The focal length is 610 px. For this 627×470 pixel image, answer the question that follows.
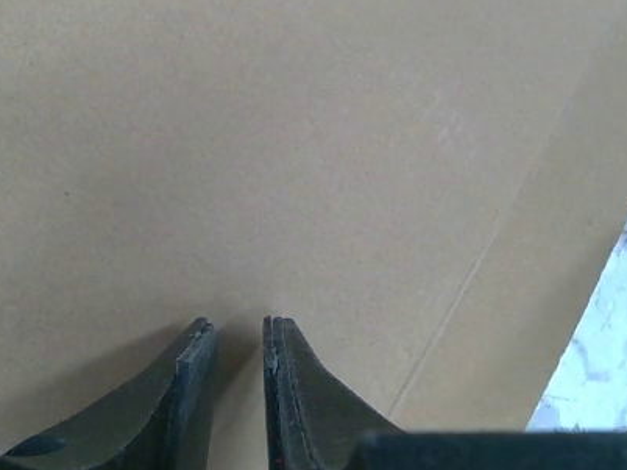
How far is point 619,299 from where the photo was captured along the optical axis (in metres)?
0.387

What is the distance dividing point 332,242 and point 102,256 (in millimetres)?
67

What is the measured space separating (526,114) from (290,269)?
0.363 ft

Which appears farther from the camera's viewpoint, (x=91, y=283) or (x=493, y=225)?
(x=493, y=225)

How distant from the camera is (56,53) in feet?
0.484

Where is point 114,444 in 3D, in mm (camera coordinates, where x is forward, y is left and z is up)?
(73, 24, -26)

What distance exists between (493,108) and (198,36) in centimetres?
10.8

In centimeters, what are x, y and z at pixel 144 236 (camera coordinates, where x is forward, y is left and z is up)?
(15.6, 4.4, 0.0)

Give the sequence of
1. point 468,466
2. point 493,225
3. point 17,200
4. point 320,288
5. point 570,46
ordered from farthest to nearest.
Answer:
point 570,46 > point 493,225 > point 320,288 > point 17,200 > point 468,466

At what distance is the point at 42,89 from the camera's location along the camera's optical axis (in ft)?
0.478

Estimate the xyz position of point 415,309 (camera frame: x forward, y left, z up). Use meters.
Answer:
(0.197, -0.032, -0.024)

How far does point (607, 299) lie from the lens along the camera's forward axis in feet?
1.248

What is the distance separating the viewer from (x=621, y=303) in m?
0.388

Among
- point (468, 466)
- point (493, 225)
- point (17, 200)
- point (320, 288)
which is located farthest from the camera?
point (493, 225)

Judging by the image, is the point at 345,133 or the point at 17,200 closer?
the point at 17,200

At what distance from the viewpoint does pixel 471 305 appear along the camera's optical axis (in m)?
0.211

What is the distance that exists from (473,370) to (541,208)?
6.6 centimetres

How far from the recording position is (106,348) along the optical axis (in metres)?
0.151

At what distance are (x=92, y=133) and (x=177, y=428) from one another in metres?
0.089

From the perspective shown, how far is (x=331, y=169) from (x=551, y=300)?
10.8 centimetres

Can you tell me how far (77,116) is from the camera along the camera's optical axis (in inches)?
5.88

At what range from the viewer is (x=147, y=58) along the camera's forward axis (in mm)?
159
